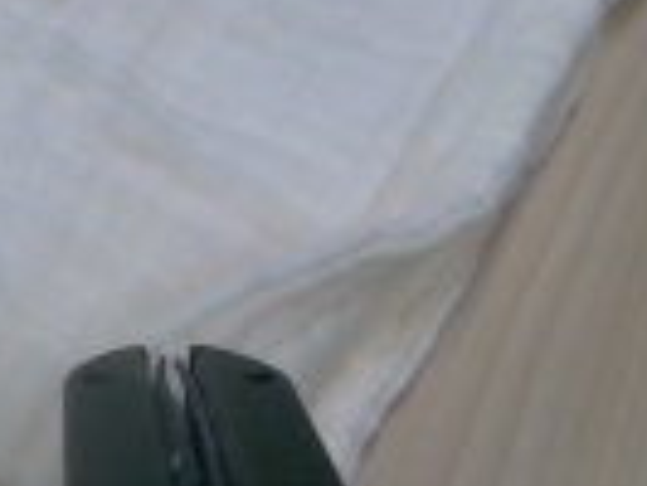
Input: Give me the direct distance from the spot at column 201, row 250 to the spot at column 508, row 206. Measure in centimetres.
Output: 5.2 centimetres.
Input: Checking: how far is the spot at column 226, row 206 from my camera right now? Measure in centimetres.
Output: 16.2 centimetres.
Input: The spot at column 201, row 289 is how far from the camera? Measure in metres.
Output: 0.145 metres.
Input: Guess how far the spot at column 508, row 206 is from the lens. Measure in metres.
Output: 0.180 metres.
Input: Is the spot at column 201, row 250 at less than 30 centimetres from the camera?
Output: Yes.
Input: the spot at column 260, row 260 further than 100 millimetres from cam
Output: Yes.
